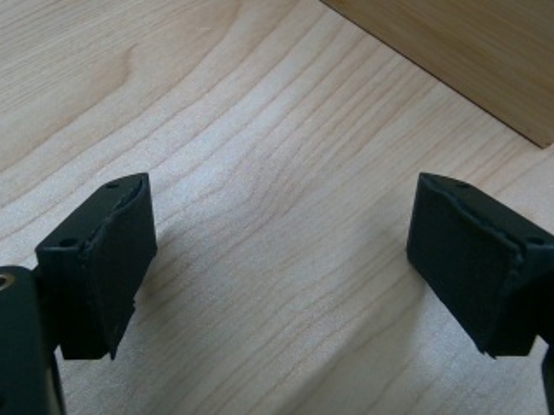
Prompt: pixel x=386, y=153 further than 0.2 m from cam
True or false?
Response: False

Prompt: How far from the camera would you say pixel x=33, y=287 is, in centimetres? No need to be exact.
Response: 6 cm

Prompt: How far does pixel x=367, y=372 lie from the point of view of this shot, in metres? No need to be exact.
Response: 0.09 m

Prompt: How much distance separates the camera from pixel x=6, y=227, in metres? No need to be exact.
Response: 0.10 m

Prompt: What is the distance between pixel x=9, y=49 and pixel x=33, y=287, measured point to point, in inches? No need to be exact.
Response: 5 in

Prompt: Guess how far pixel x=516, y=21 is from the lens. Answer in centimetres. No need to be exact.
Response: 10 cm

